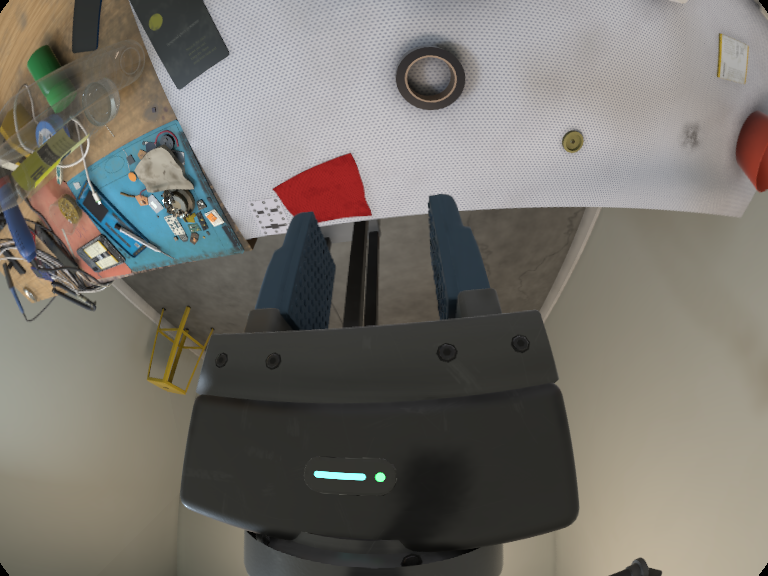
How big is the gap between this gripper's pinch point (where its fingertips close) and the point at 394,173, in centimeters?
18.2

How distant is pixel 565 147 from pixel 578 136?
0.84 inches

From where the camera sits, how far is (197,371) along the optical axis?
2.469 m

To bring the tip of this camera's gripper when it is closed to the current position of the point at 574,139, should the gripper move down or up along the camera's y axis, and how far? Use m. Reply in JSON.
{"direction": "up", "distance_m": 0.135}

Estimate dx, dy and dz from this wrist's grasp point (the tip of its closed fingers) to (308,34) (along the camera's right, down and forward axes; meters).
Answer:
(-0.059, -0.186, 0.036)

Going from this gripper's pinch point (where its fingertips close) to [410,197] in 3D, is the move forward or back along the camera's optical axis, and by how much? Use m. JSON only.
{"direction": "forward", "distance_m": 0.179}

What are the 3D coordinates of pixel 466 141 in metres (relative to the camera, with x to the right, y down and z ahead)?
(0.082, -0.146, 0.250)

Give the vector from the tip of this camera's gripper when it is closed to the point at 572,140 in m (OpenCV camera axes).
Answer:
(0.205, -0.133, 0.100)

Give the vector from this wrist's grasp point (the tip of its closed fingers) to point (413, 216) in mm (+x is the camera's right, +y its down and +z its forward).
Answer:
(139, -304, 1146)

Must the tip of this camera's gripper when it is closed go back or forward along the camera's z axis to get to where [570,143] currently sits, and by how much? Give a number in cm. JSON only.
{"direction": "forward", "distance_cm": 10.5}

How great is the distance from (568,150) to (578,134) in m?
0.023

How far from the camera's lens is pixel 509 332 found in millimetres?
63

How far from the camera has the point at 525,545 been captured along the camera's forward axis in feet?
4.118

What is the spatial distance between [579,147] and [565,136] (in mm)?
24

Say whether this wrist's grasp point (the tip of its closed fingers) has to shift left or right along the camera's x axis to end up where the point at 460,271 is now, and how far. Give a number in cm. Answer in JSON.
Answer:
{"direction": "right", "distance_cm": 2.6}

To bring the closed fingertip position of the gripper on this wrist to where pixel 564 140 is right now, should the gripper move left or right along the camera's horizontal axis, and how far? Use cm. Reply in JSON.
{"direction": "right", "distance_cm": 19.3}

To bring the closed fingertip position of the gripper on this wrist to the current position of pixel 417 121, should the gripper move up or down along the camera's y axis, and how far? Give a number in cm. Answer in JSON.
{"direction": "up", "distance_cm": 13.2}

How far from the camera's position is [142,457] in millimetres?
1477

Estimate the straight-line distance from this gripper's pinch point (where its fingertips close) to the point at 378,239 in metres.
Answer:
0.612

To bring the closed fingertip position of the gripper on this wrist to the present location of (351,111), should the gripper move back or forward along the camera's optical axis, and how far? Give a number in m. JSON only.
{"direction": "forward", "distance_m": 0.098}
